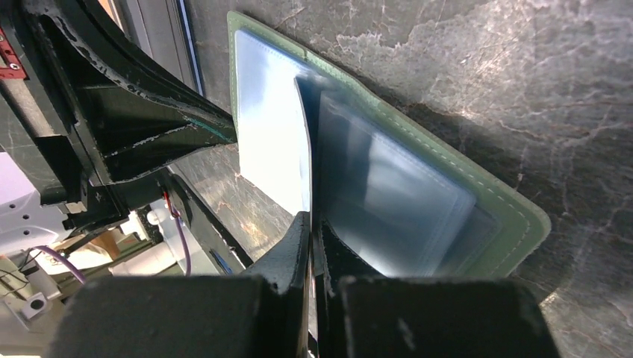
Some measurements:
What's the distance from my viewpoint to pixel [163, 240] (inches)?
Estimated at 39.7 inches.

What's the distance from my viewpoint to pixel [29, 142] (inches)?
Estimated at 4.9 inches.

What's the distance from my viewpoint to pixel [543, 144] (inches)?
Estimated at 3.1 inches.

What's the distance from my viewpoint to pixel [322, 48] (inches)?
Estimated at 4.9 inches.

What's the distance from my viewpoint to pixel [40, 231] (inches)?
Estimated at 15.3 inches.

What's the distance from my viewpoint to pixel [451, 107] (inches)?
Estimated at 3.7 inches.

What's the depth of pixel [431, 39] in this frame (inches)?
I'd say 3.5 inches.

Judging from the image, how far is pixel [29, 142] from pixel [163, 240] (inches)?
About 38.5 inches apart.

